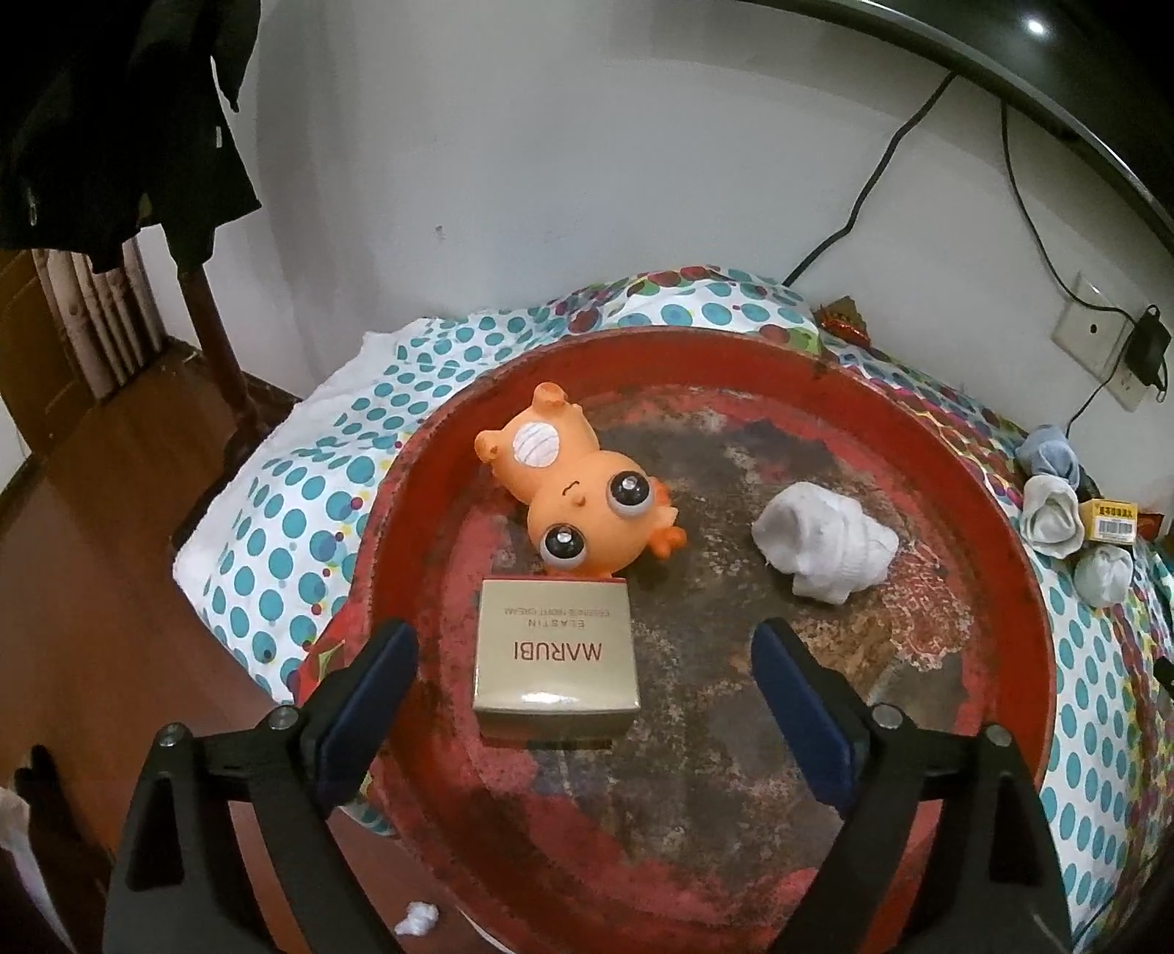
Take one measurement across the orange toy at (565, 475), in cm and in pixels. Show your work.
Real size ~ 7.2 cm
Opposite edges: (516, 415), (633, 560)
Apparent size = sqrt((633 - 516)**2 + (560 - 415)**2) = 186 px
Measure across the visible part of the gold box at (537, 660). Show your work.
Real size ~ 4.2 cm
Opposite edges: (475, 660), (634, 660)
Apparent size = 634 - 475 = 159 px
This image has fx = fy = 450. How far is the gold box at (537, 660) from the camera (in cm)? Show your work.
Distance from the camera = focal length * real size / apparent size = 450 * 4.2 / 159 = 11.9 cm
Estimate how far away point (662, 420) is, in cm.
25.2
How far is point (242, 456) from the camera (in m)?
0.800
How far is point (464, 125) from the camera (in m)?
0.385
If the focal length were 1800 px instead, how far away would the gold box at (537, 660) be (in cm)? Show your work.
Distance from the camera = focal length * real size / apparent size = 1800 * 4.2 / 159 = 47.5 cm
